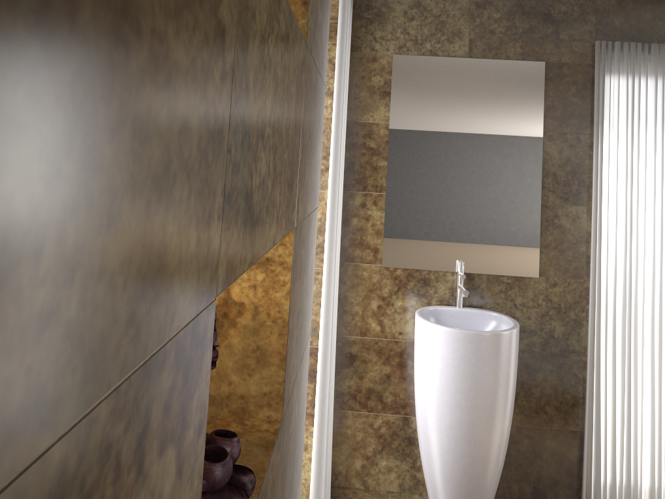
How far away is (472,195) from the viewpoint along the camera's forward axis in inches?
111

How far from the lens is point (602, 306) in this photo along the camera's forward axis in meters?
2.87

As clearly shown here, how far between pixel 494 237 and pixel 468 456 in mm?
962

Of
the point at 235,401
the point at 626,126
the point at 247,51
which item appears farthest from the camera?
the point at 626,126

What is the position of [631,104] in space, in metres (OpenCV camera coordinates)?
(1.48, -0.71, 2.70)

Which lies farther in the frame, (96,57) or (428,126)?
(428,126)

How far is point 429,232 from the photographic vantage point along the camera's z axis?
2.86 metres

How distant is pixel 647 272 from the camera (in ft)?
9.31

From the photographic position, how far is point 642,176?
2759 millimetres

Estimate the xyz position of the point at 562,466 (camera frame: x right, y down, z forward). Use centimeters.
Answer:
(110, 101, 300)

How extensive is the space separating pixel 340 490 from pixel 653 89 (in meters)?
2.48

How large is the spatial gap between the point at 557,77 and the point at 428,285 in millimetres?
1229

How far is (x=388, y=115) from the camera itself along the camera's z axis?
2.80 meters

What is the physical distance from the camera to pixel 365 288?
293 cm

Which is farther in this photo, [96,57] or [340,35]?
[340,35]

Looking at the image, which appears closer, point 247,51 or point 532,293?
point 247,51

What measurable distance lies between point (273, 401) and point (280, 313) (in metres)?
0.16

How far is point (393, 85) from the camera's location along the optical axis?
2769 millimetres

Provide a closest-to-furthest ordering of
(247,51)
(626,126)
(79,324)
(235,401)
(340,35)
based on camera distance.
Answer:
1. (79,324)
2. (247,51)
3. (235,401)
4. (340,35)
5. (626,126)

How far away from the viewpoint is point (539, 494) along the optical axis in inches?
119

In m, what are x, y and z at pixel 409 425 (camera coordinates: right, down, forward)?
(0.38, 0.83, 3.01)

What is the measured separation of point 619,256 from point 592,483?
108 cm

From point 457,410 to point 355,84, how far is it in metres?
1.55
